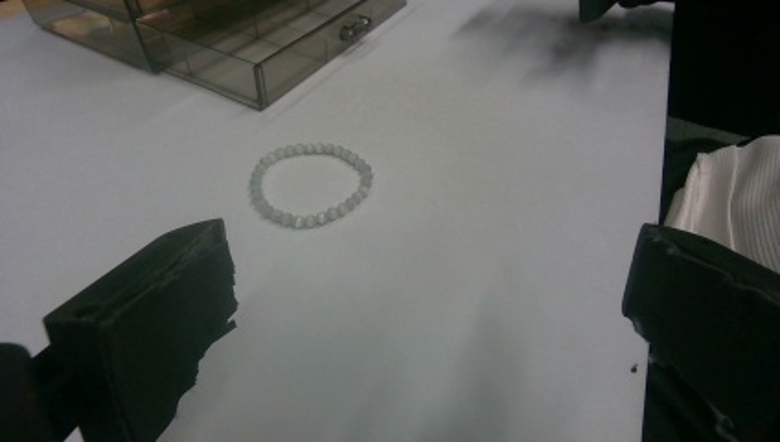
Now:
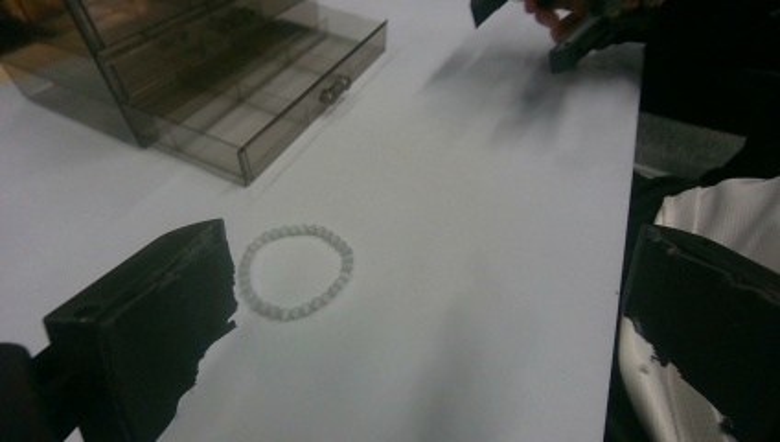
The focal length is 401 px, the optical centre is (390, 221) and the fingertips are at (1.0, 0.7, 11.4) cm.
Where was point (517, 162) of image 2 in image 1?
[548, 105]
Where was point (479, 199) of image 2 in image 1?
[507, 134]
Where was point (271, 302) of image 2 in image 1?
[283, 210]
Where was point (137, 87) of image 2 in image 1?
[154, 10]
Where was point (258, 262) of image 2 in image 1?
[271, 175]
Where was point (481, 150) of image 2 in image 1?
[509, 93]
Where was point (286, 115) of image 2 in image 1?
[304, 41]
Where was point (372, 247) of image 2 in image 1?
[393, 168]
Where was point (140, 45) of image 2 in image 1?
out of view
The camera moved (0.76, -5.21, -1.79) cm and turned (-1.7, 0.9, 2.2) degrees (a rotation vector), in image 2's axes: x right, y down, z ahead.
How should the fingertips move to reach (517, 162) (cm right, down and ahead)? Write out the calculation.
Match in image 1: (548, 105)
Lens distortion: small
With the camera's turn undone = (548, 105) rotated by (1.7, -0.9, -2.2) degrees = (537, 87)
Parallax in y = 87 - 162 = -75 px
Pixels from centre = 87 - 221 = -134 px
Depth = (focal length * move down - pixels from centre * move ahead) / parallax = (401 * (-5.21) - (-134) * (-1.79)) / (-75) = (-2089.21 - 239.86) / (-75) = -2329.07 / (-75) = 31.1 cm
Right of the camera = (x - centre x) * depth / focal length = (517 - 390) * 31.1 / 401 = 9.8 cm
Down from the camera = (y - centre y) * depth / focal length = (162 - 221) * 31.1 / 401 = -4.6 cm
From the fingertips = (right, down, depth) - fingertips = (9.8, -4.6, 31.1) - (1.0, 0.7, 11.4) = (8.8, -5.3, 19.7) cm
Between the fingers? no
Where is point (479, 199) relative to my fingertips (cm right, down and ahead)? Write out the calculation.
Match in image 1: (507, 134)
Lens distortion: small
With the camera's turn undone = (507, 134) rotated by (1.7, -0.9, -2.2) degrees = (497, 118)
Parallax in y = 118 - 199 = -81 px
Pixels from centre = 118 - 221 = -103 px
Depth = (focal length * move down - pixels from centre * move ahead) / parallax = (401 * (-5.21) - (-103) * (-1.79)) / (-81) = (-2089.21 - 184.37) / (-81) = -2273.58 / (-81) = 28.1 cm
Right of the camera = (x - centre x) * depth / focal length = (479 - 390) * 28.1 / 401 = 6.2 cm
Down from the camera = (y - centre y) * depth / focal length = (199 - 221) * 28.1 / 401 = -1.5 cm
From the fingertips = (right, down, depth) - fingertips = (6.2, -1.5, 28.1) - (1.0, 0.7, 11.4) = (5.2, -2.2, 16.7) cm
Between the fingers? no
